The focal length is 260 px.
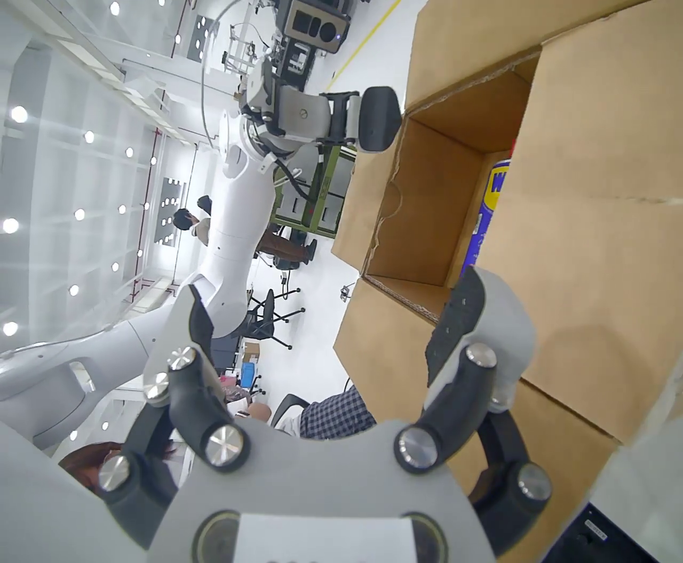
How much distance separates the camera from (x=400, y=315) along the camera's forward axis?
27.1 centimetres

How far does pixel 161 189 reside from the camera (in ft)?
17.001

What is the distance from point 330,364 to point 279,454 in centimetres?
212.0

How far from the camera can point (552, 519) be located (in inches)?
4.58

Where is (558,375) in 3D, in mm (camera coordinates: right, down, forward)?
(132, 60, 134)

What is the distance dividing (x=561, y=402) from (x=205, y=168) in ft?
20.593

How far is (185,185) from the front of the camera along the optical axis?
17.325 ft

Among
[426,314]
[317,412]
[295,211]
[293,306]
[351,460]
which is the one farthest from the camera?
[293,306]

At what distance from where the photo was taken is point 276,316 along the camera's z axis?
3261 mm

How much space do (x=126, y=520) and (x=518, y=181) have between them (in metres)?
0.253

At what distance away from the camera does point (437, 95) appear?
276mm

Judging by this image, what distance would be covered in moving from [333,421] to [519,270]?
31.39 inches

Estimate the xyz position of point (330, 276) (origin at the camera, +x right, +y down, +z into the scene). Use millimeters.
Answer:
(-3, 64, 2426)

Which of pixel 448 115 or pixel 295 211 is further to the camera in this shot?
pixel 295 211

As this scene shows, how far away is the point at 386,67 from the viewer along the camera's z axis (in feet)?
7.395

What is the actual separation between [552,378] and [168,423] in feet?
0.624

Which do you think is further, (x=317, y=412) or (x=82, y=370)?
(x=317, y=412)

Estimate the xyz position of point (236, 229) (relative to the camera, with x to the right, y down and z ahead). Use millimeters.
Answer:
(-133, -58, 361)

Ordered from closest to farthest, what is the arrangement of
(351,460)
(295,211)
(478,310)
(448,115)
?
(351,460) → (478,310) → (448,115) → (295,211)

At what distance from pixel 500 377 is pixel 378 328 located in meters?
0.230

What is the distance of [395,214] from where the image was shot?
365 millimetres

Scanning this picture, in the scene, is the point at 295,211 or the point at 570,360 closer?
the point at 570,360

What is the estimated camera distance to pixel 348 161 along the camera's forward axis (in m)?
2.075
